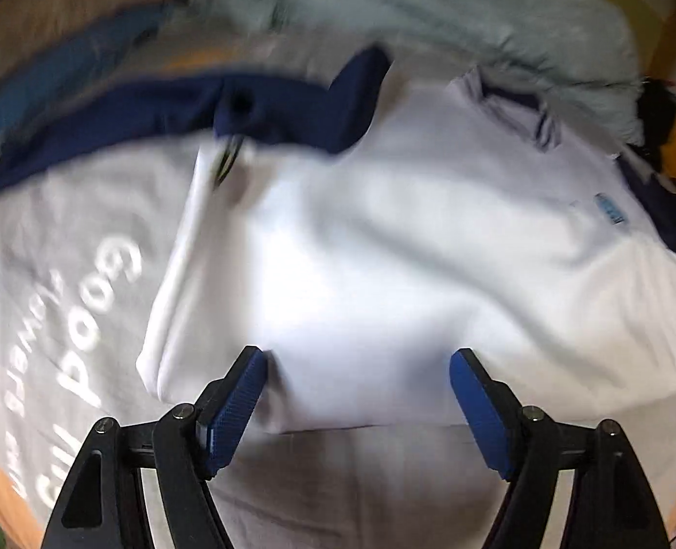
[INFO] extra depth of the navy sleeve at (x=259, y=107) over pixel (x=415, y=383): 5.5 cm
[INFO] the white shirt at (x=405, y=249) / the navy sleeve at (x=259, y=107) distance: 13.6 cm
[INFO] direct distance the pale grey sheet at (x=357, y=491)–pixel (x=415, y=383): 5.4 cm
